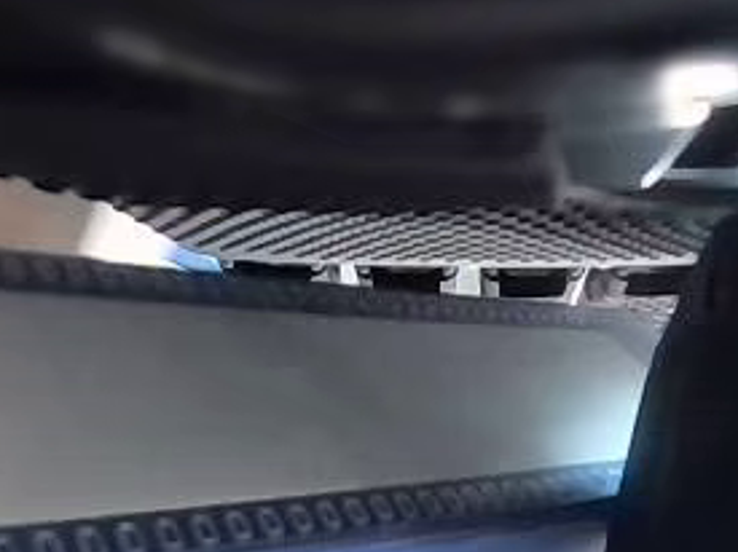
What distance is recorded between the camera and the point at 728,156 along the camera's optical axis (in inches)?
2.20

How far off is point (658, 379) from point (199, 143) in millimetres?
38

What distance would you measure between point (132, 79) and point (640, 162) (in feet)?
0.111

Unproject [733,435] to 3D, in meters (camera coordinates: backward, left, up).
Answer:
(-0.050, -0.024, -0.010)

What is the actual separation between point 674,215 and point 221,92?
35mm

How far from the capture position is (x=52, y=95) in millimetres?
60

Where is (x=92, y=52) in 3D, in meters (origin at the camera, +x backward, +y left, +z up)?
(-0.056, 0.017, 0.013)

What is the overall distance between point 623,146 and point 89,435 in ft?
0.176

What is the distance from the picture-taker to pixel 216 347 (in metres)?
0.096

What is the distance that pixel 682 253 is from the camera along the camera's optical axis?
0.076 meters

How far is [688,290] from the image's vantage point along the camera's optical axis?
0.059 meters

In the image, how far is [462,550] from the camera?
0.073 m

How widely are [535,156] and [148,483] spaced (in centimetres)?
4.4

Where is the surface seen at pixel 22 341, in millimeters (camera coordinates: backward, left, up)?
(-91, 36, -7)

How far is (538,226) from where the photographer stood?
71mm

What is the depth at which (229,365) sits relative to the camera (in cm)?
9.3

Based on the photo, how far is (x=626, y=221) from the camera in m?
0.068
